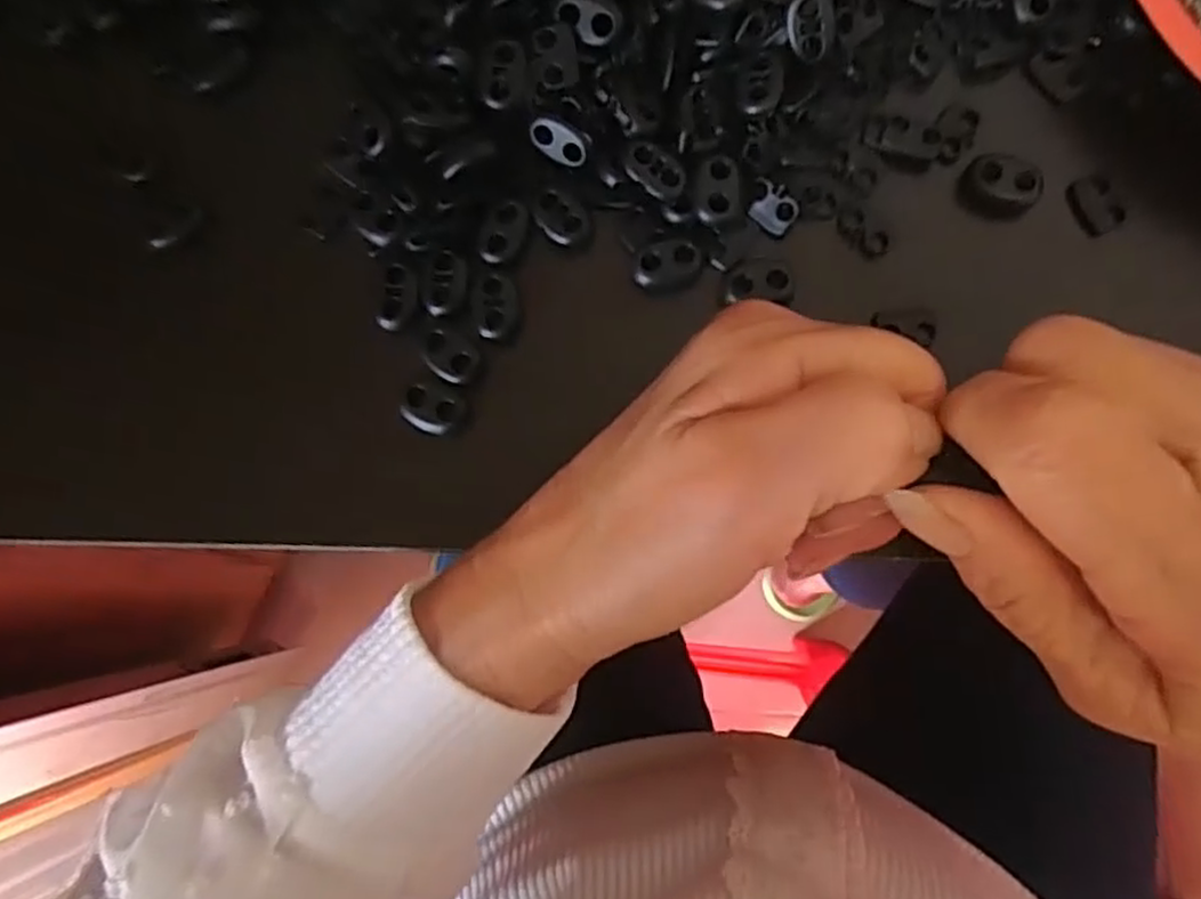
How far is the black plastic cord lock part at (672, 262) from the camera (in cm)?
24.5
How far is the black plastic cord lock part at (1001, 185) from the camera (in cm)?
24.2
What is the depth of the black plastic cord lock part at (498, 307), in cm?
24.6
